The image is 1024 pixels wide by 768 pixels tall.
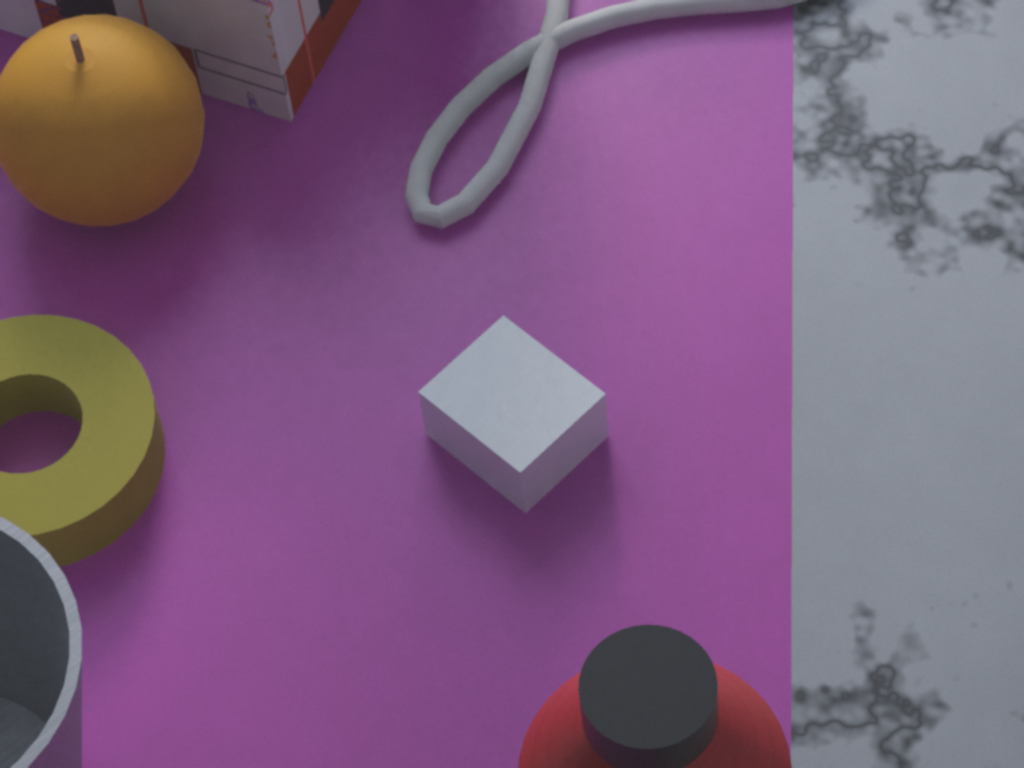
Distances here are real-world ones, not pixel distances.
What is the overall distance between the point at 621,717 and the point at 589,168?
0.935 ft

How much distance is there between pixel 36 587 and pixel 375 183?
0.635 feet

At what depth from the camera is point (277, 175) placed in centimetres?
96.5

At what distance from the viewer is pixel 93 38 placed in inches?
36.46

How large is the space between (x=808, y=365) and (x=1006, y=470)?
0.06 meters

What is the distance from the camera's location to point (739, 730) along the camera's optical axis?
73.0cm

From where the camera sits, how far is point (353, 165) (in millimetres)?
965

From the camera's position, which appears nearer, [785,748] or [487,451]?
[785,748]

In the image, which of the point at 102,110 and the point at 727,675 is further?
the point at 102,110

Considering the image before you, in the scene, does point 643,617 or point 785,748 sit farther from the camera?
point 643,617

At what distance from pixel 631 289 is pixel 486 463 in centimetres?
7.5

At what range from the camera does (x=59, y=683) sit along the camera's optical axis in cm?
83.9

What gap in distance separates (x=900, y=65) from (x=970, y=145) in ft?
0.12

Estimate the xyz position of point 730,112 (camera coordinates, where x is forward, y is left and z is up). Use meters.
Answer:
(0.966, -0.064, 0.079)

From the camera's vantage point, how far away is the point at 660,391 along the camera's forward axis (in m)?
0.92

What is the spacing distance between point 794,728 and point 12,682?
204mm

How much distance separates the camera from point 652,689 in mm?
710

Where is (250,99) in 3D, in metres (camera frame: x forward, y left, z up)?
(0.973, 0.077, 0.084)

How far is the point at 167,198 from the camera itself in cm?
94.2

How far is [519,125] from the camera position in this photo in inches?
37.78

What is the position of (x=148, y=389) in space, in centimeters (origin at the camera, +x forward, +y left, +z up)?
(90.4, 9.9, -0.2)
